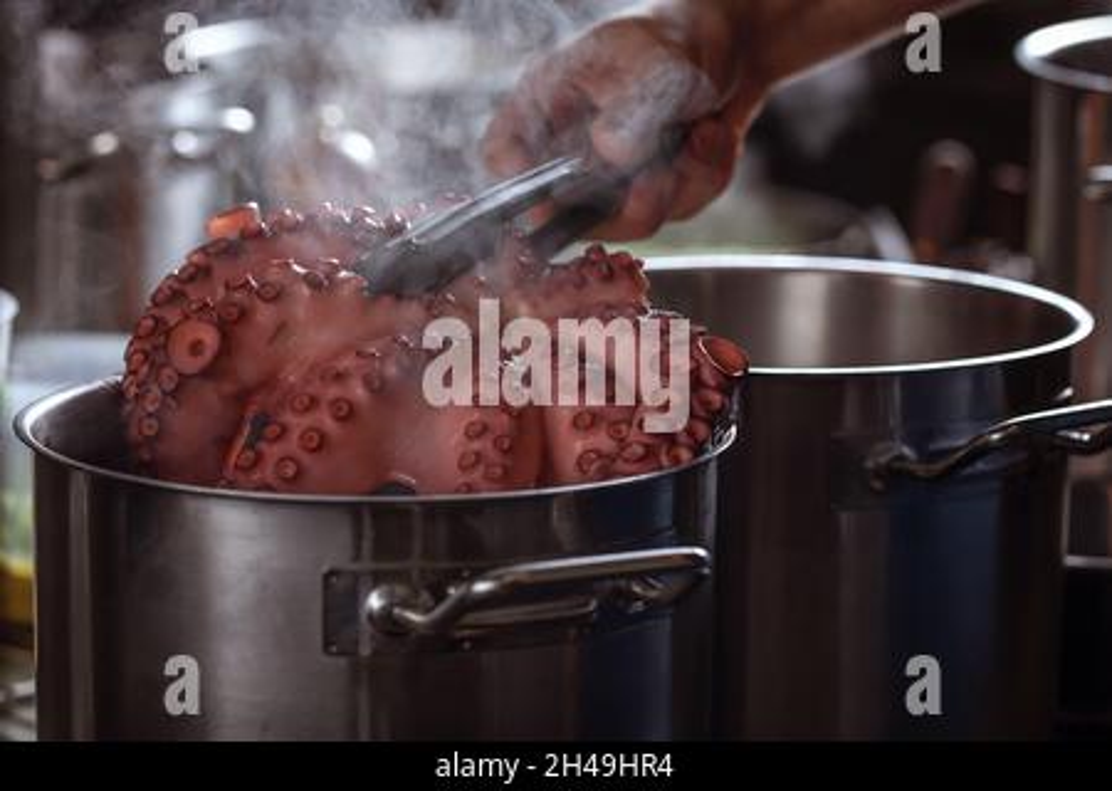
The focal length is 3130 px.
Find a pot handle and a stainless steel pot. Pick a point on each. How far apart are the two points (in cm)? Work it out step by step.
Pot handle: at (537, 577), depth ~ 113.5 cm
Stainless steel pot: at (362, 601), depth ~ 116.8 cm
Offset in the image plane ~ 6.7 cm
Depth offset = 116.8 - 113.5 = 3.3 cm
Total distance = sqrt(offset in the image plane**2 + depth offset**2) = sqrt(6.7**2 + 3.3**2) = 7.5 cm
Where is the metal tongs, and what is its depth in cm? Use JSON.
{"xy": [490, 218], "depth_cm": 129.9}
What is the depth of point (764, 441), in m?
1.389
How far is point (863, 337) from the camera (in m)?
1.618
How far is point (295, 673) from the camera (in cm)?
118.0
